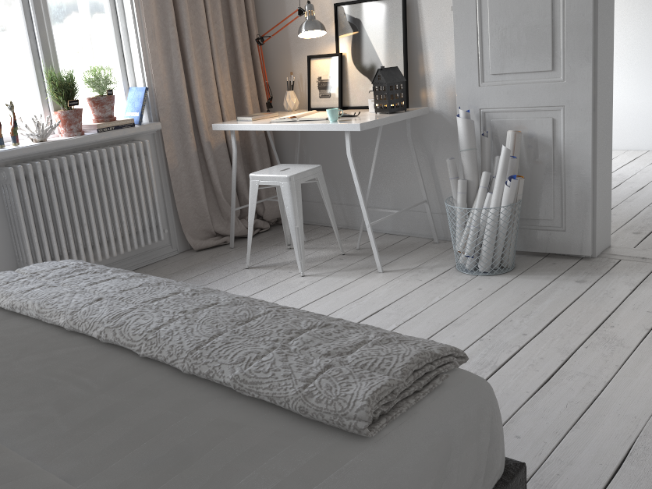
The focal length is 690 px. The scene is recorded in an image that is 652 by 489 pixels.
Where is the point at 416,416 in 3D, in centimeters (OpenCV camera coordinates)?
(16, 30, 121)

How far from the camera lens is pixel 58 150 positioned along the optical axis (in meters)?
3.60

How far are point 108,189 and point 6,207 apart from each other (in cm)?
53

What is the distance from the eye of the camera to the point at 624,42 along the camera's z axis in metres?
5.96

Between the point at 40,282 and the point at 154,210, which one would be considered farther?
the point at 154,210

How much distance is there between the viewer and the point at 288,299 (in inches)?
132

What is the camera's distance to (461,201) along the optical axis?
349 cm

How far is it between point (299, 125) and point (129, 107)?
3.54ft

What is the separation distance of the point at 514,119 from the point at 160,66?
6.58ft

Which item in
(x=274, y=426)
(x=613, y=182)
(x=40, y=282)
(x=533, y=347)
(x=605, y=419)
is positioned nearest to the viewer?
(x=274, y=426)

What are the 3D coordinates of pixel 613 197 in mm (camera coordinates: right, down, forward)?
(1914, -312, 4622)

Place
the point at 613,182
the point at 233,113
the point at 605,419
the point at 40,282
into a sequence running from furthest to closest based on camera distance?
the point at 613,182 > the point at 233,113 > the point at 605,419 > the point at 40,282

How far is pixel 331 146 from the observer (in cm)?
440

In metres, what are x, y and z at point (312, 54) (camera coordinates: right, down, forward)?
(-0.09, -1.19, 4.30)

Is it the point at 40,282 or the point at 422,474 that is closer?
the point at 422,474

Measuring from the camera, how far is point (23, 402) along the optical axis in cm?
134

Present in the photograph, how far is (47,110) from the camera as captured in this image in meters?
3.67

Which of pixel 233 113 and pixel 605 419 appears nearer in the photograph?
pixel 605 419

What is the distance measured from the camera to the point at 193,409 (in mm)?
1262

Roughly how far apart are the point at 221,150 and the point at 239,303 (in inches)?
111

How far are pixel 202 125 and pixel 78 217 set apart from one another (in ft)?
3.06

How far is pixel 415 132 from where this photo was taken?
157 inches

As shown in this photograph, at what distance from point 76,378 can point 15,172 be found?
2.30m
